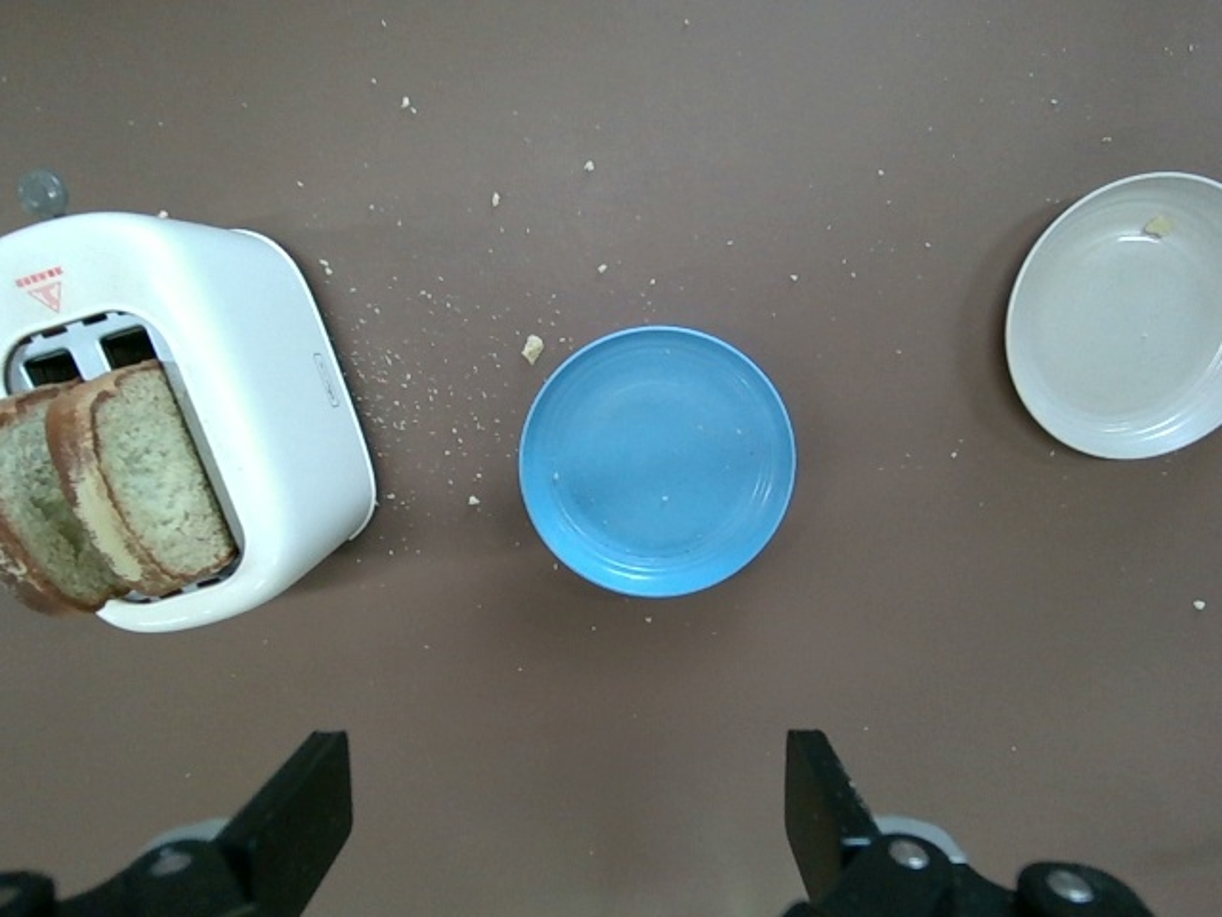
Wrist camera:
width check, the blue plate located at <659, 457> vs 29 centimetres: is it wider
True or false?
false
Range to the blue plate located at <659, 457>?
I'd say 54.7 centimetres.
